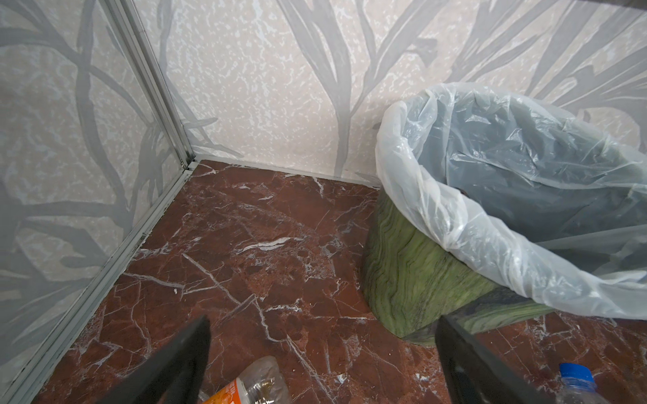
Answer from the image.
Is the bin at pixel column 412, row 280 positioned on the right or on the left of the orange-label bottle at pixel column 245, row 384, as seen in the image?
[A] right
[B] left
=> A
Is a 300 millimeters forward movement of the gripper going to overshoot the bin at pixel column 412, row 280 with the fingertips?
[A] Yes
[B] No
=> A
In which vertical direction, as seen in the image, should the gripper move to get farther from the orange-label bottle at pixel column 245, row 384?
[A] up
[B] down
=> A
